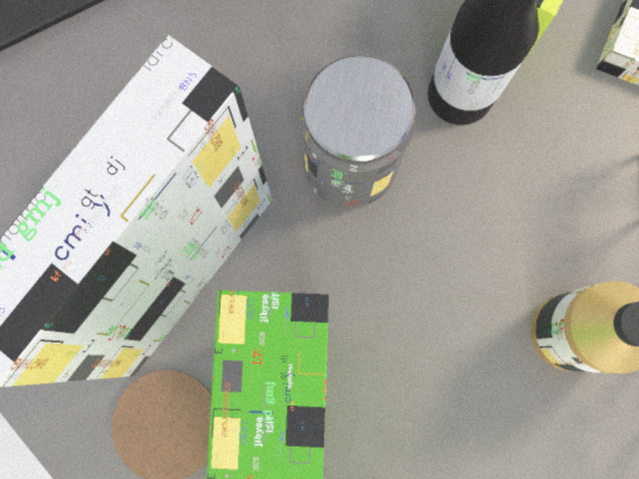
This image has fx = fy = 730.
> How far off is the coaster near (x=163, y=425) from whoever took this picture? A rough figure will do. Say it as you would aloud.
sixty-two centimetres
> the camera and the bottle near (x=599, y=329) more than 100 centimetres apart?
no
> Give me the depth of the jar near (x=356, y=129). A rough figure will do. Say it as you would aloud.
fifty-one centimetres
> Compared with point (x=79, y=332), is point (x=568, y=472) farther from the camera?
yes
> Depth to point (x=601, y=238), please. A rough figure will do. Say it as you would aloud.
sixty-five centimetres
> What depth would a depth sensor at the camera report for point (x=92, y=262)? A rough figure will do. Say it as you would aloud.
thirty-six centimetres
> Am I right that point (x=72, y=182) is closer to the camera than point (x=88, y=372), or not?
yes
